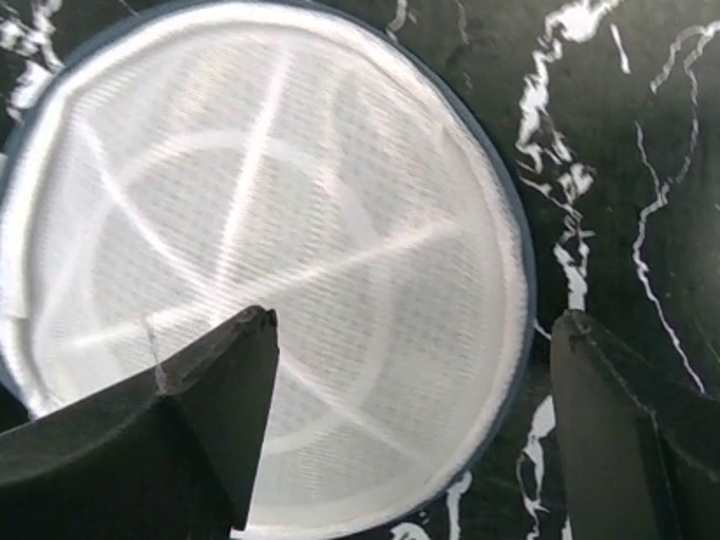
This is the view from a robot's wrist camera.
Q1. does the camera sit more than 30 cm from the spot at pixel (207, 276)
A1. nope

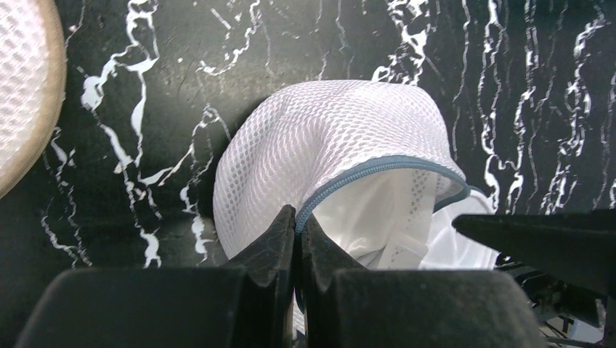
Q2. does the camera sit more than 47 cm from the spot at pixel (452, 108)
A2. nope

